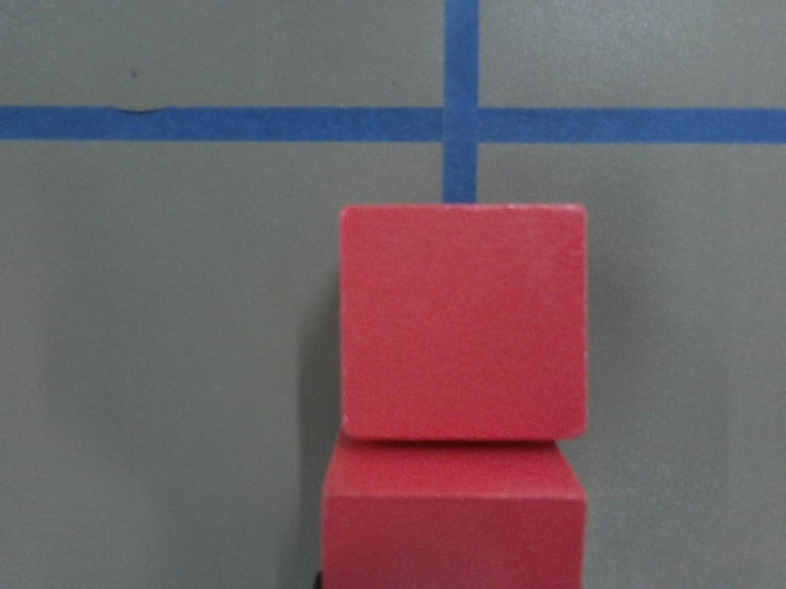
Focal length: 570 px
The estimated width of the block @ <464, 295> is 51 millimetres.
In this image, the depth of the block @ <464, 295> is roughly 119 millimetres.
